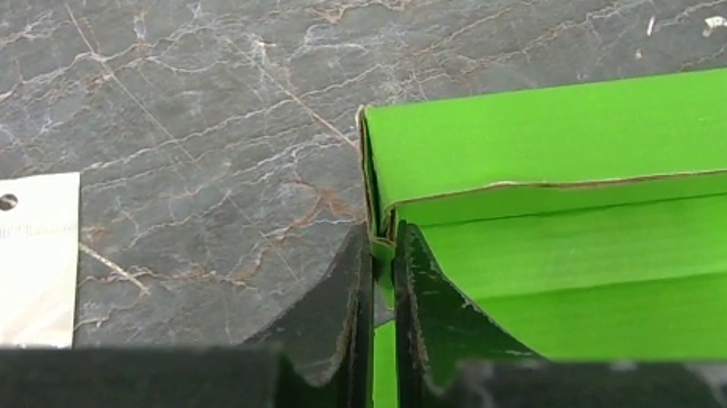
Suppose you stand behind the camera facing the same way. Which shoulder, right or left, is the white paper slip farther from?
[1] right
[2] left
1
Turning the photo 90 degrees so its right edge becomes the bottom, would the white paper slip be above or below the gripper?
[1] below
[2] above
2
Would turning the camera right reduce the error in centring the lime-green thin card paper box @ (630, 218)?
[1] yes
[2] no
1
